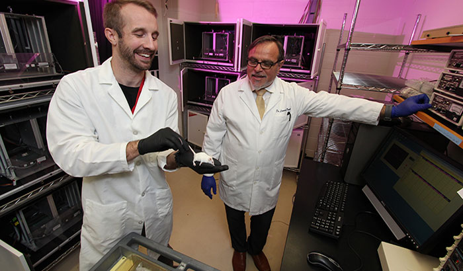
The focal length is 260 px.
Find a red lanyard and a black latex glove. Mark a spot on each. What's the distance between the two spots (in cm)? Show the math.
Red lanyard: pixel (138, 94), depth: about 120.0 cm
Black latex glove: pixel (197, 168), depth: about 114.1 cm
Gap across the image: about 43.1 cm
Depth gap = 120.0 - 114.1 = 5.9 cm
Total distance = sqrt(gap across the image^2 + depth gap^2) = sqrt(43.1^2 + 5.9^2) = 43.5 cm
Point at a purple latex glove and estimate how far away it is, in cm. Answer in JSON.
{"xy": [411, 106], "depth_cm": 117.5}
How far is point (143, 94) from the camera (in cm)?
118.7
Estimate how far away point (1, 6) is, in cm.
131.9
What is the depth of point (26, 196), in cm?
136.7
